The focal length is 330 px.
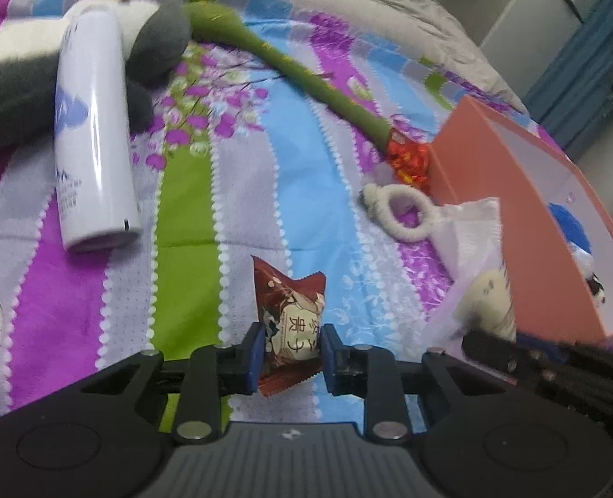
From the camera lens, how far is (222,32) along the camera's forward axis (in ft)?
1.310

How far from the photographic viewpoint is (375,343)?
0.245 metres

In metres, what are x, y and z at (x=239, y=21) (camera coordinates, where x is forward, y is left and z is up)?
(0.411, 0.098, 0.346)

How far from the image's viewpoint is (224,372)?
0.293 feet

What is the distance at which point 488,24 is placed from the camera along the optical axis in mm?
1432

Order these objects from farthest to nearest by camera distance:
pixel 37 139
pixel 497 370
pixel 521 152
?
pixel 521 152 → pixel 37 139 → pixel 497 370

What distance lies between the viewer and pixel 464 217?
312 mm

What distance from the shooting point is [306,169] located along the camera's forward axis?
318 millimetres

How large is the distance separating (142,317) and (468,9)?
2.362m

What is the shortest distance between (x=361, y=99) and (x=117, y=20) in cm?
34.6

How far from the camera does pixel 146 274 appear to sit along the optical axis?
0.208m

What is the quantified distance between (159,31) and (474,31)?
2077mm

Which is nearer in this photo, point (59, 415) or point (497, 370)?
point (59, 415)

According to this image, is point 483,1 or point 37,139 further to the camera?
point 483,1

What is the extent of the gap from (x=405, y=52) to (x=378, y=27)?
0.078 metres

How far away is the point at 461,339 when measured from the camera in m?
0.179

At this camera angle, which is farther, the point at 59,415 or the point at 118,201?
the point at 118,201

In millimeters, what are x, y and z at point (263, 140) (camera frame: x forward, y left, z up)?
(320, 42, 109)

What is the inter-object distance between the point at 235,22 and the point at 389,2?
63.5cm

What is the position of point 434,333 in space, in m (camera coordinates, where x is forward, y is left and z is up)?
(0.183, -0.076, -0.050)

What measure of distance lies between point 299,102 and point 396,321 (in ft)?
0.950

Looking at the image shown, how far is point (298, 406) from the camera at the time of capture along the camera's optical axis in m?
0.197

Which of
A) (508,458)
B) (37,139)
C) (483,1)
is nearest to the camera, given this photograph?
(508,458)
